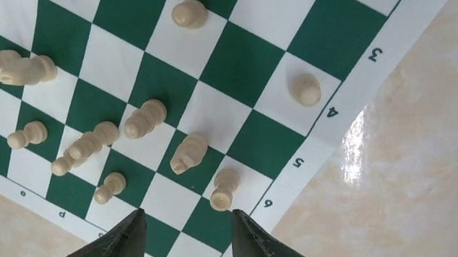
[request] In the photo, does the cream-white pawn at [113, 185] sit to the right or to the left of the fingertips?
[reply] left
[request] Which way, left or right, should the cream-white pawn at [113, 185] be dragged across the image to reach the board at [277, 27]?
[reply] right
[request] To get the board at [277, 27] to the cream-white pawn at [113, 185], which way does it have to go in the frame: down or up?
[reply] down
